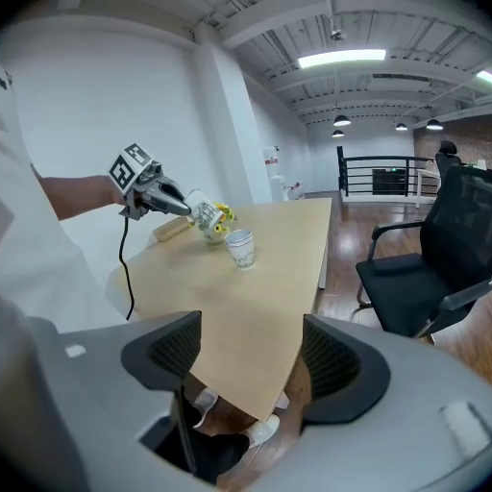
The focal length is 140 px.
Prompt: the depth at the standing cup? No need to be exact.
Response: 15 inches

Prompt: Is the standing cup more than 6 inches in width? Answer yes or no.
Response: no

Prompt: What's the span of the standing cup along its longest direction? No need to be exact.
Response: 4 inches

